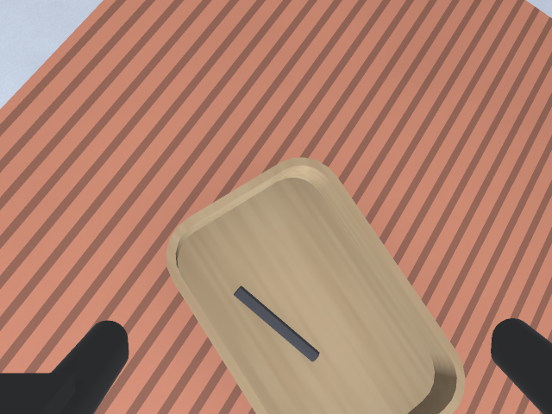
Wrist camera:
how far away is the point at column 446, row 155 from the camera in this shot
22.3 cm
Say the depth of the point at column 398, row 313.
19.9 cm
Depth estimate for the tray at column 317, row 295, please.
19.5 cm
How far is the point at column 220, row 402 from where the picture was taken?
18.2 cm
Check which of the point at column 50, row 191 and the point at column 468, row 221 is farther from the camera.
the point at column 468, row 221
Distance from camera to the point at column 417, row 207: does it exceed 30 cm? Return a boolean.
false
